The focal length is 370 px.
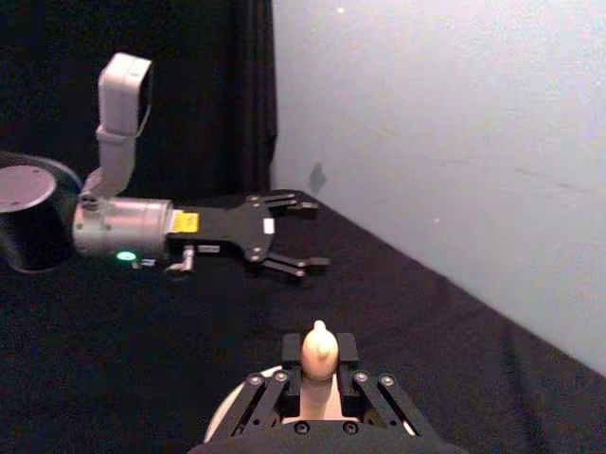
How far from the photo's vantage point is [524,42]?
1.302ft

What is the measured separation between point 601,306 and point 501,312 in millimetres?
113

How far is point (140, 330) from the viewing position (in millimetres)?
409

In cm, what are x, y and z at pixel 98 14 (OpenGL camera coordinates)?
(-40.1, 42.1, -72.9)

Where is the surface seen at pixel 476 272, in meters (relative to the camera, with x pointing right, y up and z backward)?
(0.235, -0.061, -0.497)

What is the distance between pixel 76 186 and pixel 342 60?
506 mm

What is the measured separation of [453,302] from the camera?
48.2cm

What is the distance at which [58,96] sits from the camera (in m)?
0.75

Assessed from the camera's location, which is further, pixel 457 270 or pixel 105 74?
pixel 457 270

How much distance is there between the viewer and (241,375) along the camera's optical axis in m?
0.36

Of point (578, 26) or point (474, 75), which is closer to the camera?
point (578, 26)

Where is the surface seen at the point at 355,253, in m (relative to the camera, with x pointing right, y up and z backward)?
(0.087, -0.043, -0.598)

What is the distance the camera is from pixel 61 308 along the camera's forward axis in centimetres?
43.0

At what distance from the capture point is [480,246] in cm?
48.6

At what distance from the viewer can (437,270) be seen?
55.4cm

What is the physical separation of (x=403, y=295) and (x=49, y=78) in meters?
0.78

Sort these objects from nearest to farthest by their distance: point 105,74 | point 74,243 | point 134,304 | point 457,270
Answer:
point 105,74, point 74,243, point 134,304, point 457,270

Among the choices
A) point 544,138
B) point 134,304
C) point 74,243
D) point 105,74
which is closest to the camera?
point 105,74

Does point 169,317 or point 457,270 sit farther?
point 457,270

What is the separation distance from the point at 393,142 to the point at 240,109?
46.0cm

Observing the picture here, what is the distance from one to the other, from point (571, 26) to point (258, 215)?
353 mm

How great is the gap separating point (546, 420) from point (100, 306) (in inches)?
18.74

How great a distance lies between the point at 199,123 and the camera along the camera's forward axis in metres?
0.90
